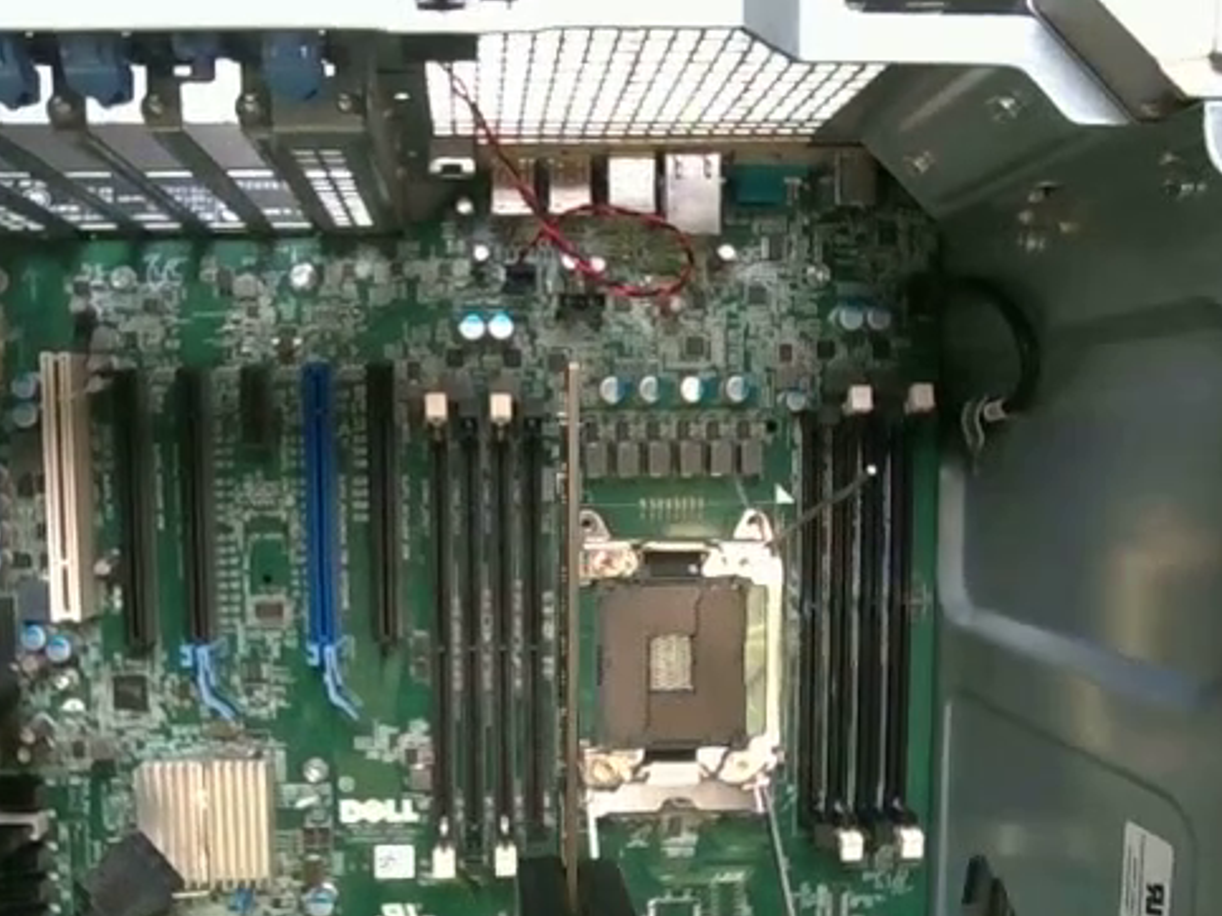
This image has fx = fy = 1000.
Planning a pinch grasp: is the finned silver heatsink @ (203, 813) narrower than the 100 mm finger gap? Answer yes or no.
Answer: yes
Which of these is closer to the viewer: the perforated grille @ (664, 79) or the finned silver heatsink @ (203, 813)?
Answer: The perforated grille is closer.
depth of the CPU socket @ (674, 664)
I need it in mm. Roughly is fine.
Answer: 339 mm.
